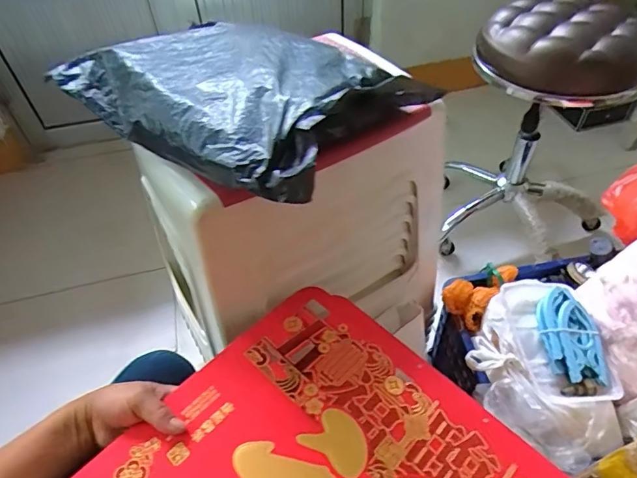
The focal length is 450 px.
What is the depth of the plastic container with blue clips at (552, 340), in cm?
69.9
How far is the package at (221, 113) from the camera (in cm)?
49.2
